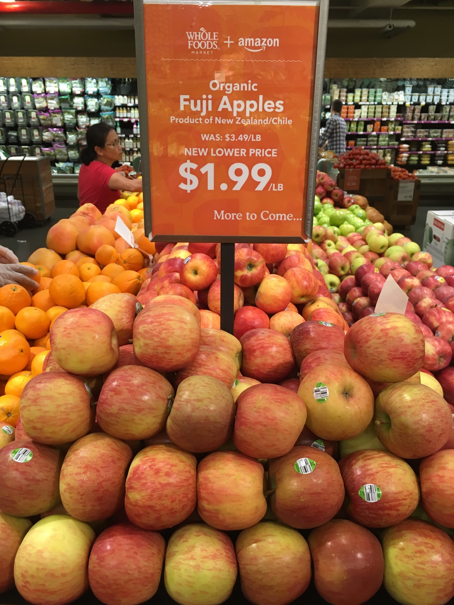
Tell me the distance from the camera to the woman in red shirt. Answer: about 3.88 m
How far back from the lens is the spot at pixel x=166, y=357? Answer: about 1.88 m
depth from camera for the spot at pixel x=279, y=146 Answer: about 1.96 m
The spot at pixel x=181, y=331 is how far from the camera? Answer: about 1.89 m
